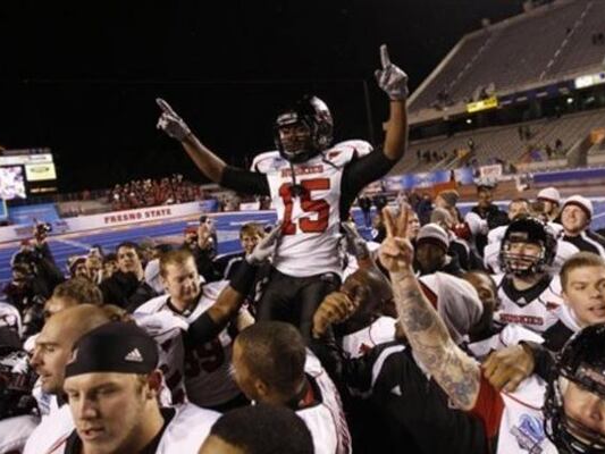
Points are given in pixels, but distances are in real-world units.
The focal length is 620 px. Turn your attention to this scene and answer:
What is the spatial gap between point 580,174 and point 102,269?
1545 cm

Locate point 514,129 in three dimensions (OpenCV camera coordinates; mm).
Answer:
(12046, -5507, 35279)

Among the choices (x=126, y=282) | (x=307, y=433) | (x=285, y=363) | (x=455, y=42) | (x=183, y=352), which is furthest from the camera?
(x=455, y=42)

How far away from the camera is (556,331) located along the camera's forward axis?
330 cm

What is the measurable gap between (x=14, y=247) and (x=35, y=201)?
11147mm

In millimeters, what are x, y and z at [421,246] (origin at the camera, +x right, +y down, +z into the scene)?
(946, 158, 4935)

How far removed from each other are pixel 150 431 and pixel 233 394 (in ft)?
5.05

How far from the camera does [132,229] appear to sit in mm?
25973

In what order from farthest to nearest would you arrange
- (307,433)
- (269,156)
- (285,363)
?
(269,156) → (285,363) → (307,433)

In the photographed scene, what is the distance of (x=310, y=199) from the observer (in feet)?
10.9

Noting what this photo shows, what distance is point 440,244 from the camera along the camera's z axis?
4.92m

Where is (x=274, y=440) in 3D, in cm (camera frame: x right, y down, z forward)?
(-6, 48, 138)

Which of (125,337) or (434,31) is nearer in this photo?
(125,337)

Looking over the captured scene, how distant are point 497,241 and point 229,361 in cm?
357

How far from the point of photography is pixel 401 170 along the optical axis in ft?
128

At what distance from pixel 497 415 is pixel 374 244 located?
374 centimetres

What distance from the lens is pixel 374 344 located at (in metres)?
3.04

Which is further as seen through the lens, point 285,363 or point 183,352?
point 183,352

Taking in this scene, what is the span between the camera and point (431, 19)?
41.2m

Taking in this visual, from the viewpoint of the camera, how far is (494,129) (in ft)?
121

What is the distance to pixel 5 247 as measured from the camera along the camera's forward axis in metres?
23.0

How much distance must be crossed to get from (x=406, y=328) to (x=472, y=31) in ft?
153

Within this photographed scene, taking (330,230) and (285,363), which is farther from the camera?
(330,230)
